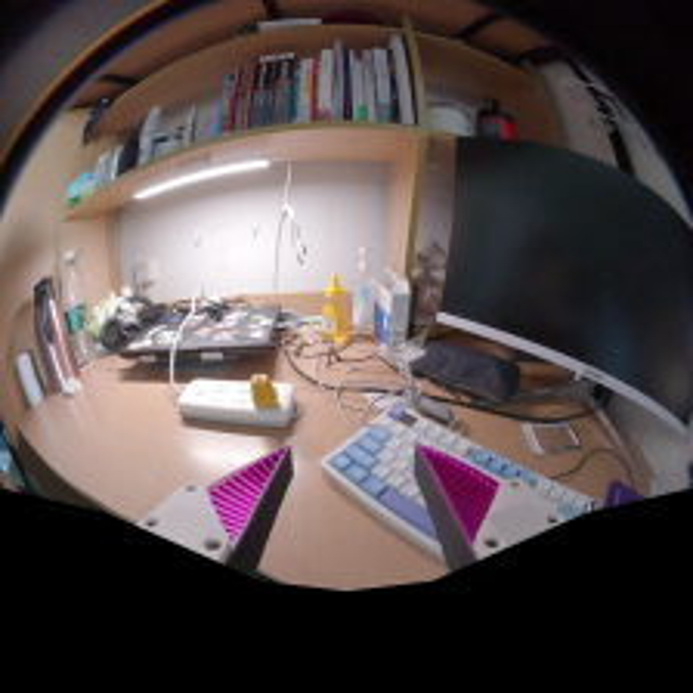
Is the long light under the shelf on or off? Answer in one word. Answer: On
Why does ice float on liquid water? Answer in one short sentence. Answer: Ice is less dense than liquid water.
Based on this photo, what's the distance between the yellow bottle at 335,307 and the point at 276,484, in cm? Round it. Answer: Estimated: 48 cm.
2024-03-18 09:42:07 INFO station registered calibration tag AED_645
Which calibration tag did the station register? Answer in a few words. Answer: AED_645
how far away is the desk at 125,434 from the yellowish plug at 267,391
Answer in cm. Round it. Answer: Looks like 26 cm.
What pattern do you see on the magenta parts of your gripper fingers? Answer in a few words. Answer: Parallel ridges or stripes
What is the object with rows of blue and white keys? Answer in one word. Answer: Keyboard
